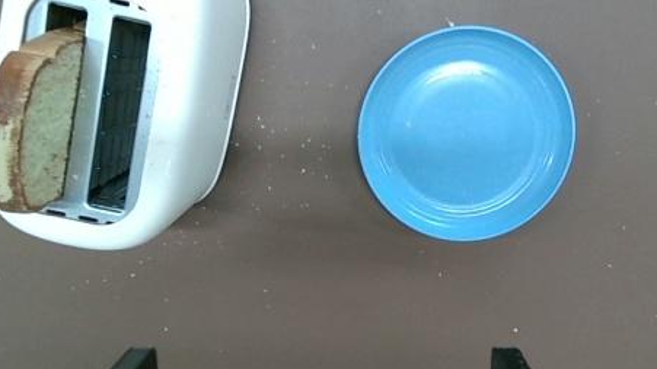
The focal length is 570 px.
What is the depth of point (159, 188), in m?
0.377
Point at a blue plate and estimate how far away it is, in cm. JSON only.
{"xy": [468, 129], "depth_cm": 53.1}
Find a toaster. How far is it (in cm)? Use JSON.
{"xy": [160, 5], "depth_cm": 35.6}
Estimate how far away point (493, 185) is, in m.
0.539
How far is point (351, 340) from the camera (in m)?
0.572
